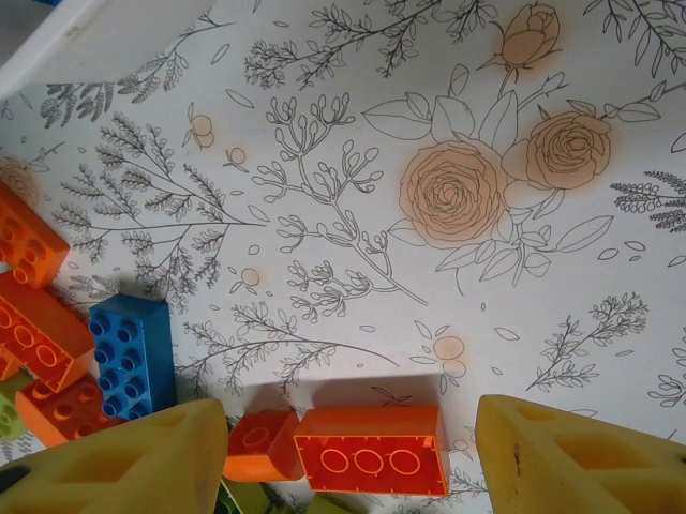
If a box is put right beside the orange brick at pixel (48, 339) on its right-hand side in the picture, is it horizontally closer to the orange lego at pixel (379, 450) than the orange brick at pixel (48, 339) is?
Yes.
Which side edge of the image does the orange brick at pixel (48, 339) manage to be nearer to than the orange lego at pixel (379, 450), right or left?
Left.
Which way, right or left, should you tell someone standing in front of the camera and facing it to turn so the blue lego at pixel (130, 326) is straight ahead?
Right.
Suppose the picture is shown in a mirror. Does the blue lego at pixel (130, 326) then appear on the right?
Yes.
Cropping slivers off the image's upper edge, which object is lost sooner, the orange lego at pixel (379, 450) or the blue lego at pixel (130, 326)?
The blue lego.
If detections are sorted by top-left-origin y in ascending order, which comes first, the orange lego at pixel (379, 450) or the blue lego at pixel (130, 326)?
The blue lego.
